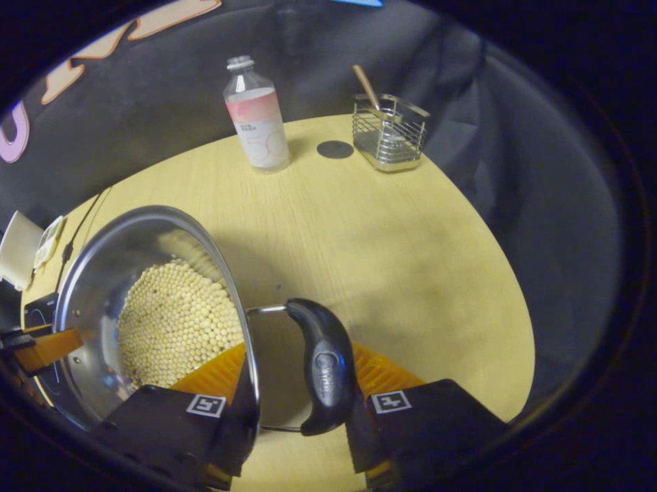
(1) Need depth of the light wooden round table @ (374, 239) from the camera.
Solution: ~23.5 centimeters
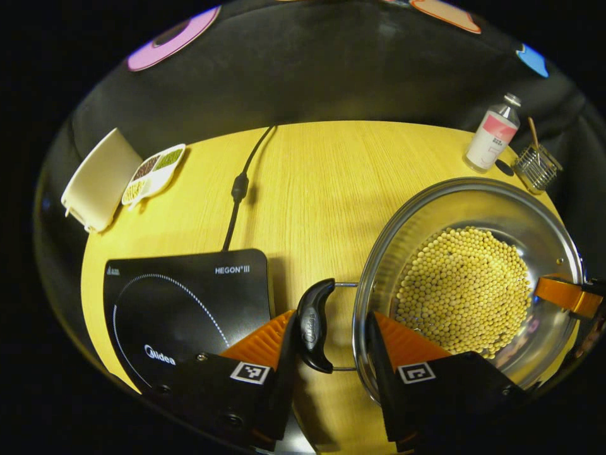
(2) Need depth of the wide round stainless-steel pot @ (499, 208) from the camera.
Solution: ~13.6 centimeters
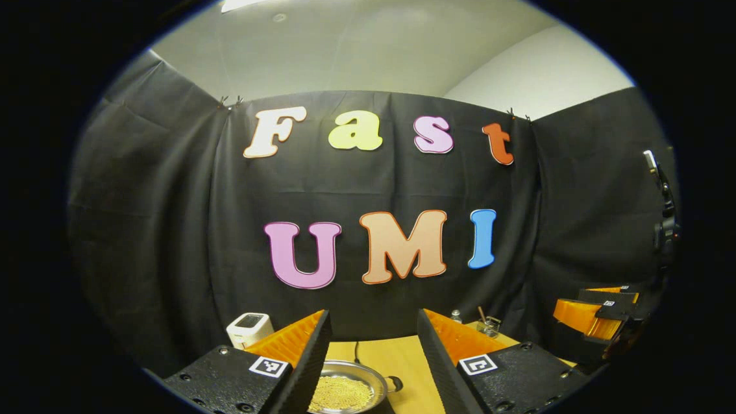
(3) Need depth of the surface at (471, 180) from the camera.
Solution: ~88.1 centimeters
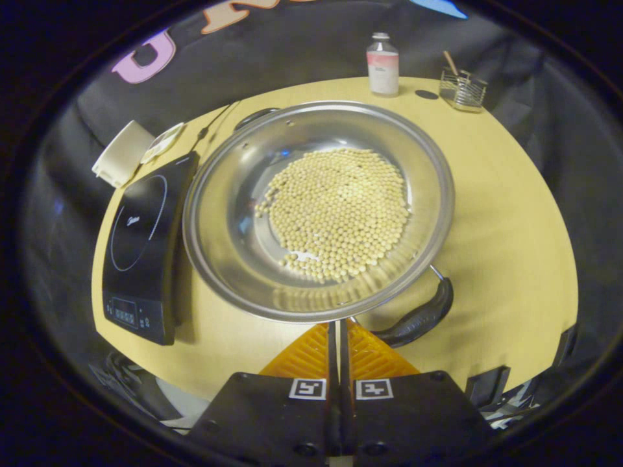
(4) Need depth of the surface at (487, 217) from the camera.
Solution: ~17.4 centimeters
